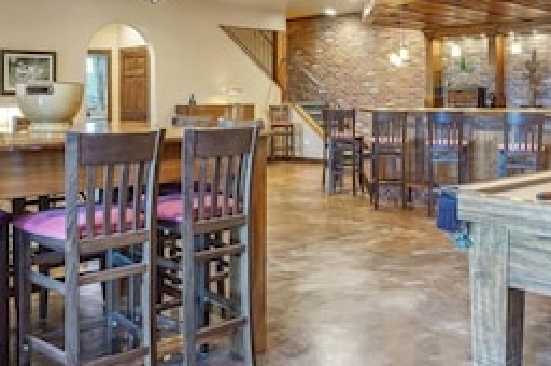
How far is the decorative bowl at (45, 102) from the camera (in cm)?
296.9
